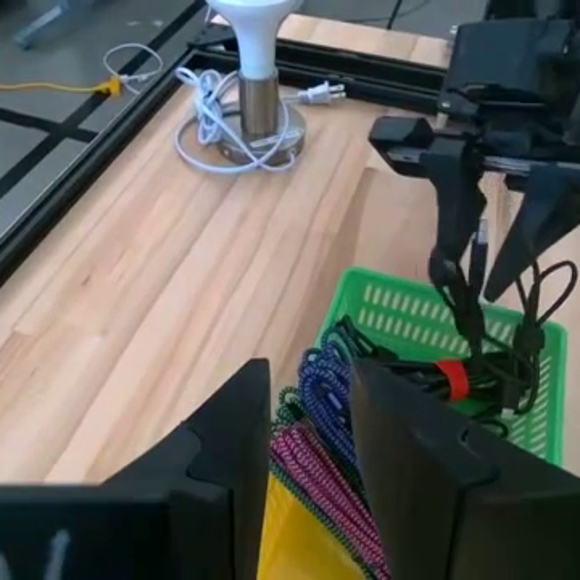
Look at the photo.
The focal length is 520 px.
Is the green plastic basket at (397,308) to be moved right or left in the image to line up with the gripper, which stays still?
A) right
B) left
B) left

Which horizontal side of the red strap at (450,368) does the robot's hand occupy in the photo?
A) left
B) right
A) left

